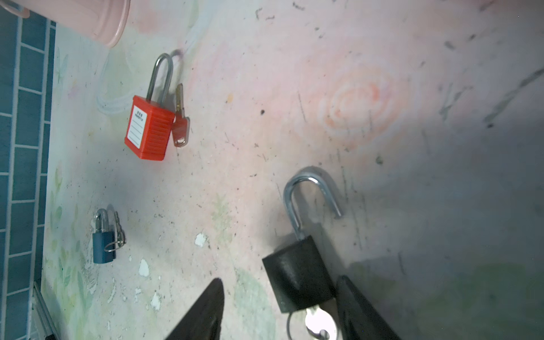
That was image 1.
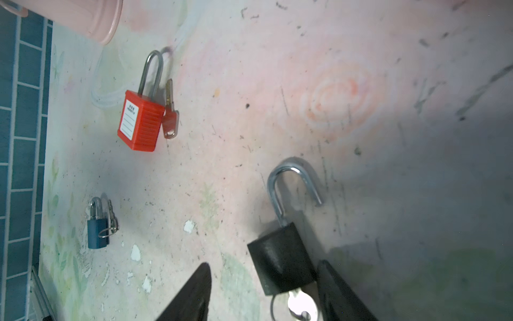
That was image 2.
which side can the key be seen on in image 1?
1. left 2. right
1.
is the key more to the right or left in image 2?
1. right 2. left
2.
